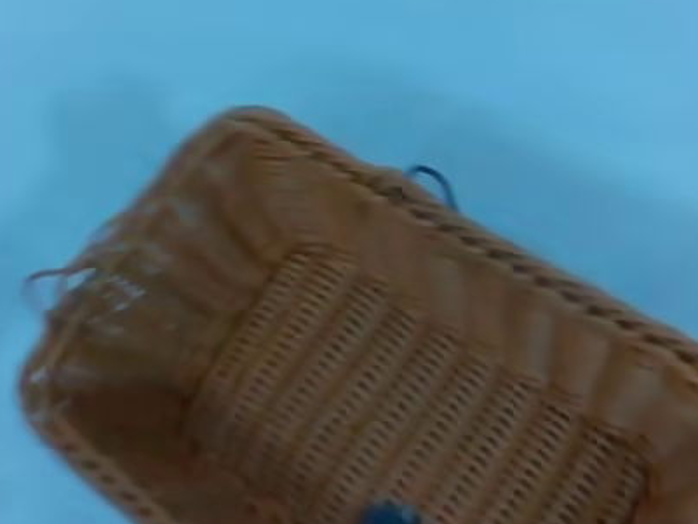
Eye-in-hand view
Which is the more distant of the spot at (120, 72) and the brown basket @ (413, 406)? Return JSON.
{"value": "spot at (120, 72)"}
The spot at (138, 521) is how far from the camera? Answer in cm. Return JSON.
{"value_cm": 47.0}
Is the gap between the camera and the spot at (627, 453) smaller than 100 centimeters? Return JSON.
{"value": true}
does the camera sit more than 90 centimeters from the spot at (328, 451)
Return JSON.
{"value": false}
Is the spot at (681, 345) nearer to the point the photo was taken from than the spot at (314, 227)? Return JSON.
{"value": true}
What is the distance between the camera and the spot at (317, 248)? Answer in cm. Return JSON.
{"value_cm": 59.3}
